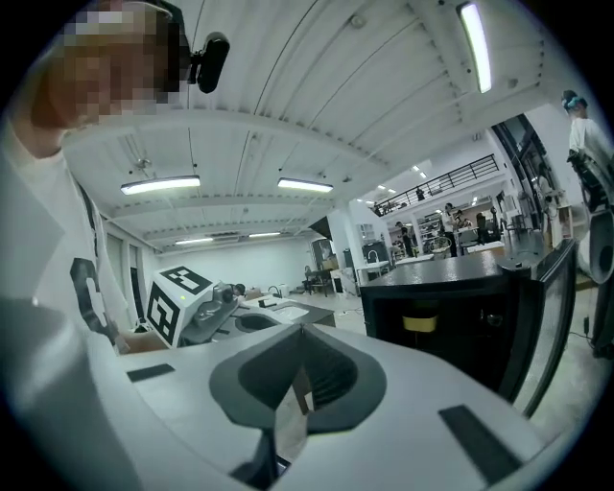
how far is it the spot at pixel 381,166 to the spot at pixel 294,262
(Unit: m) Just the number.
4.02

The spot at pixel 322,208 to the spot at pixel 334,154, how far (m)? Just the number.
2.30

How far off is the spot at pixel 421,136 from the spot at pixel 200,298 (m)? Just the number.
3.55

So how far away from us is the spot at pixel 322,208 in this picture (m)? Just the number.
4.52

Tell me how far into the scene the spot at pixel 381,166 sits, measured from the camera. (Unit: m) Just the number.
2.50

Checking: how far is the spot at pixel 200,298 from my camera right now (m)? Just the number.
0.13

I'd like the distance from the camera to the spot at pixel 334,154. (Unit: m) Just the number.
2.24

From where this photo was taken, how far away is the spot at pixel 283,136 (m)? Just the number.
1.55

